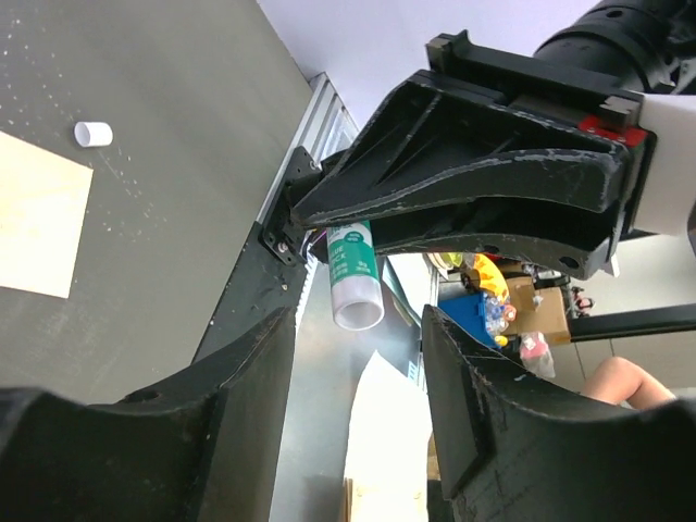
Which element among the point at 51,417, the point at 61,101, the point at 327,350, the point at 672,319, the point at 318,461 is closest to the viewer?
the point at 51,417

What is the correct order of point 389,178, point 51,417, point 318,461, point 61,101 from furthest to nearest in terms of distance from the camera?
point 318,461 > point 61,101 > point 389,178 > point 51,417

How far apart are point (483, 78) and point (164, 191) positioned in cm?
35.1

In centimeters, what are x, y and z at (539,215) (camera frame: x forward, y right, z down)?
(17.5, 7.7, -1.9)

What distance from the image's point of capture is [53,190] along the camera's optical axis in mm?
331

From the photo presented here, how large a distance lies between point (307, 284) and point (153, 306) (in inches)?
9.71

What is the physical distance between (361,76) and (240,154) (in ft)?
1.17

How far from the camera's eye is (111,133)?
1.205ft

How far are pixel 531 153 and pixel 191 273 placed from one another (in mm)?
377

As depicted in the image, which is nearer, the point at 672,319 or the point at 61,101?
the point at 61,101

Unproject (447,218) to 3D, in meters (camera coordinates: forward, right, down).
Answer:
(0.187, 0.041, -0.019)

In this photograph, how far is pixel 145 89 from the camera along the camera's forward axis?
1.412ft

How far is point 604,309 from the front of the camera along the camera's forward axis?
4346 millimetres

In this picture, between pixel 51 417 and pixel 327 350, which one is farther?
pixel 327 350

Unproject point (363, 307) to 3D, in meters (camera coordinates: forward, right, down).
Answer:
(0.155, 0.004, 0.017)

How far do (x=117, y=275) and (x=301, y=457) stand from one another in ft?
1.01

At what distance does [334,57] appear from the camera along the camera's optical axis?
0.76 metres

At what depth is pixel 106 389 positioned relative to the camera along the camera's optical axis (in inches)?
13.34

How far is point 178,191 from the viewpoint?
0.44 m

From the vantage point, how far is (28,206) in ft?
1.03

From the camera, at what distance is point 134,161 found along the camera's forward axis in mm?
402

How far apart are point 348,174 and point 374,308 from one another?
0.208 ft

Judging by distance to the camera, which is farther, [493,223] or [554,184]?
[493,223]
